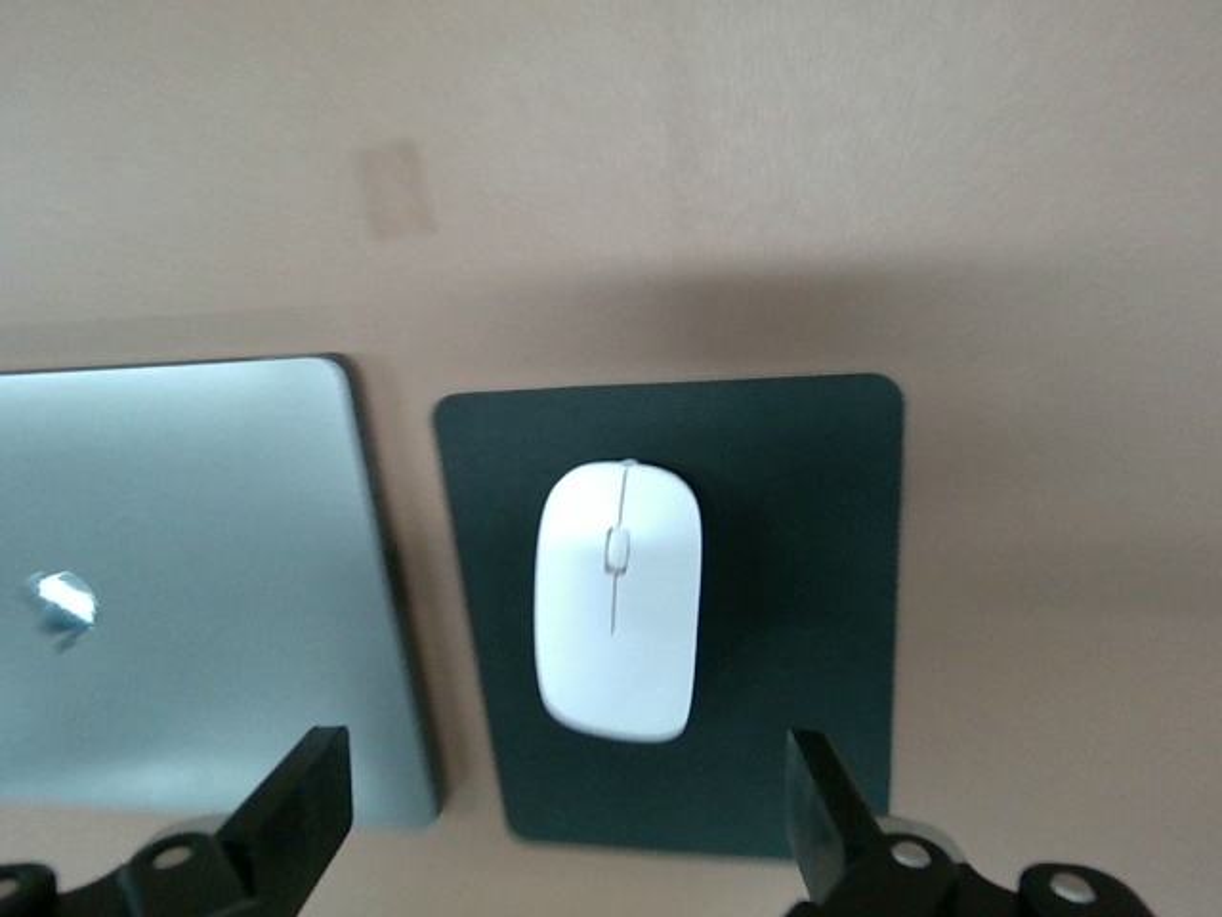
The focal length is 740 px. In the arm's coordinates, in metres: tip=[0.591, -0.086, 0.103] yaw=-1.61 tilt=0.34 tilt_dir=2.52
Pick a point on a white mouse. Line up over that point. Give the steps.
White mouse: pixel (617, 558)
Going straight down, the gripper lands at: (637, 554)
Gap right in the picture ≈ -0.007 m
Gap up in the picture ≈ -0.001 m
Picture right, in the arm's axes = (cos(yaw), sin(yaw)) = (cos(-1.61), sin(-1.61)) = (-0.039, -0.999)
Picture up, in the arm's axes = (-sin(yaw), cos(yaw)) = (0.999, -0.039)
Move = gap right × picture right + gap up × picture up = -0.007 × (-0.039, -0.999) + (-0.001) × (0.999, -0.039) = (-0.001, 0.007) m
Goal = tip + move = (0.591, -0.086) + (-0.001, 0.007) = (0.590, -0.079) m
Length of the move = √((-0.001)² + 0.007²) = 0.007 m
Lined up to begin with (within 0.02 m)? 0.007 < 0.02, so yes
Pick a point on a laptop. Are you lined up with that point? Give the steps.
Laptop: pixel (197, 597)
Going straight down, the gripper lands at: (637, 554)
Gap right in the picture ≈ -0.182 m
Gap up in the picture ≈ -0.036 m
Picture right, in the arm's axes = (cos(yaw), sin(yaw)) = (cos(-1.61), sin(-1.61)) = (-0.039, -0.999)
Picture up, in the arm's axes = (-sin(yaw), cos(yaw)) = (0.999, -0.039)
Move = gap right × picture right + gap up × picture up = -0.182 × (-0.039, -0.999) + (-0.036) × (0.999, -0.039) = (-0.029, 0.183) m
Goal = tip + move = (0.591, -0.086) + (-0.029, 0.183) = (0.562, 0.097) m
Length of the move = √((-0.029)² + 0.183²) = 0.185 m
Lined up (within 0.02 m)? 0.185 ≥ 0.02, so no
